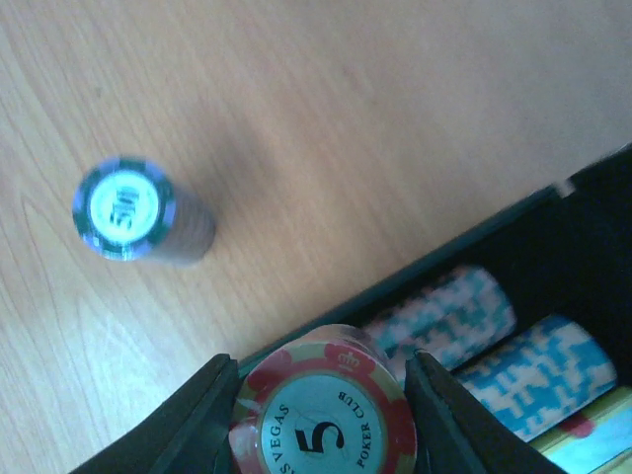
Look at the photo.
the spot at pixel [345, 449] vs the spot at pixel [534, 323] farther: spot at pixel [534, 323]
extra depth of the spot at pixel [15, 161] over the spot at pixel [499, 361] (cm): 4.1
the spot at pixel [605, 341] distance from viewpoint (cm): 19.2
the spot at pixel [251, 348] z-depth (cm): 20.8
